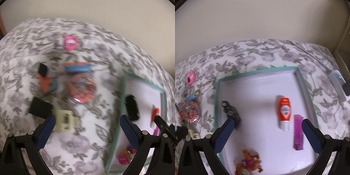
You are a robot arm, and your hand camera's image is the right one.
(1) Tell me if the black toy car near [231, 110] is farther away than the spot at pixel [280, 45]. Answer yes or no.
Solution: no
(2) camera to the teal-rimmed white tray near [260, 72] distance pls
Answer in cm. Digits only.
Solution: 22.0
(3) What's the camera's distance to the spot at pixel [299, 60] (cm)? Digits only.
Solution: 26.4
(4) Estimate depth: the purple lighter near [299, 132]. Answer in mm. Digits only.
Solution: 152
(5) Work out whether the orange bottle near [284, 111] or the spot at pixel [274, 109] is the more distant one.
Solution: spot at pixel [274, 109]
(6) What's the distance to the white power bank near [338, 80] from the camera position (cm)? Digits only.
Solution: 18.7
